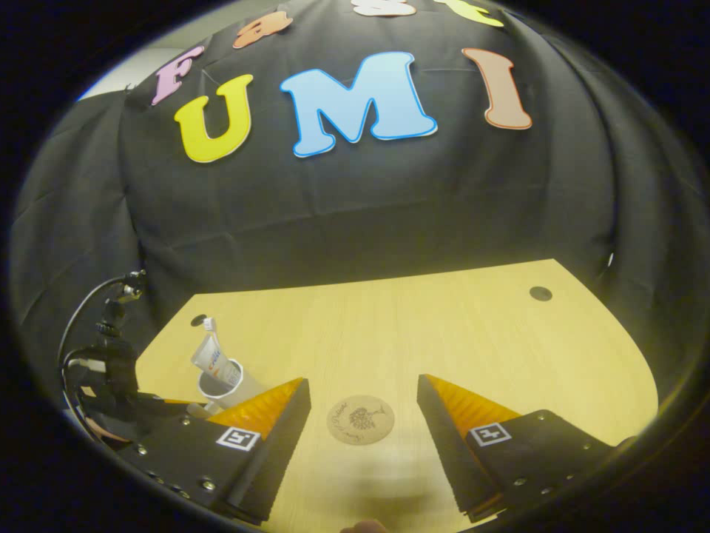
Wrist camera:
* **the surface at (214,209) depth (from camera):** 0.64 m.
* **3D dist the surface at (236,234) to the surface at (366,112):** 0.54 m.
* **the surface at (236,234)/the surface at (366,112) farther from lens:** The surface at (236,234).
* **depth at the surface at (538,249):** 0.56 m.
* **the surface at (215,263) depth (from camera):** 0.73 m.
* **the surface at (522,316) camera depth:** 0.36 m.
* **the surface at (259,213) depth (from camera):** 0.64 m.
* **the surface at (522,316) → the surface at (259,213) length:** 0.71 m.
